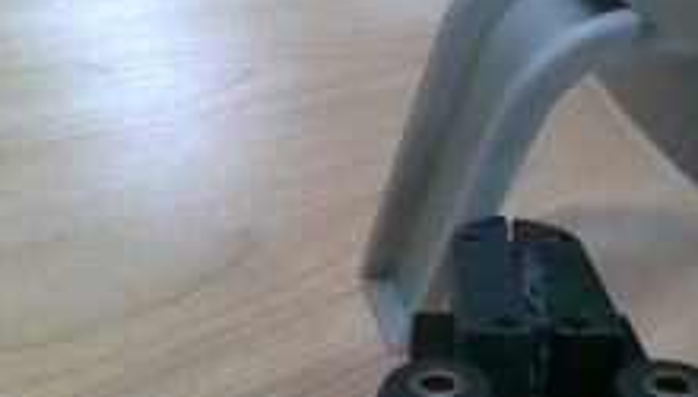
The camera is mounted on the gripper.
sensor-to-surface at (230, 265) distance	16.4 centimeters.
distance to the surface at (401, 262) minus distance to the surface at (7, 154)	-3.6 centimeters.
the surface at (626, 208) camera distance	19.8 centimeters.
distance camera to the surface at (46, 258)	16.0 centimeters.
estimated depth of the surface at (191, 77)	21.3 centimeters.
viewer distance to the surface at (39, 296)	15.2 centimeters.
